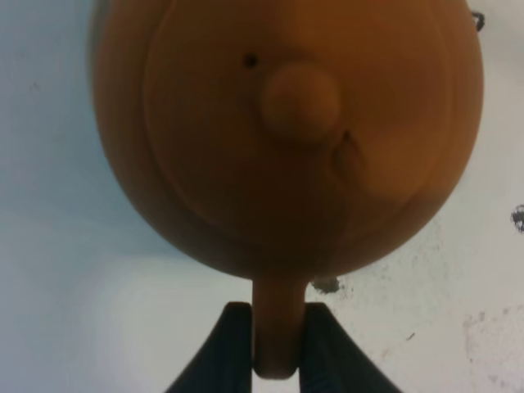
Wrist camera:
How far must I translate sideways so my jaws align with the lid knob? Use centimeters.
0.3 cm to the right
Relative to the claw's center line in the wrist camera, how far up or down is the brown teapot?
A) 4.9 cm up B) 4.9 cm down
A
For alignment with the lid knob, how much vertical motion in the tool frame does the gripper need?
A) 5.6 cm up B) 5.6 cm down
A
